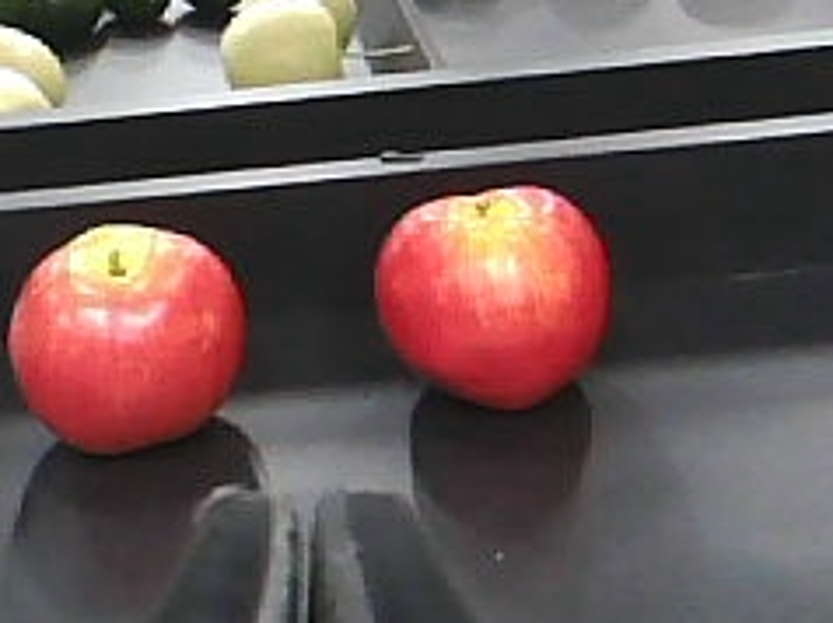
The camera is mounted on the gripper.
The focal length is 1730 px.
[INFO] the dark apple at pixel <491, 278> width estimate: 10 centimetres.
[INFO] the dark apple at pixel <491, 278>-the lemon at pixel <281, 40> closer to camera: The dark apple.
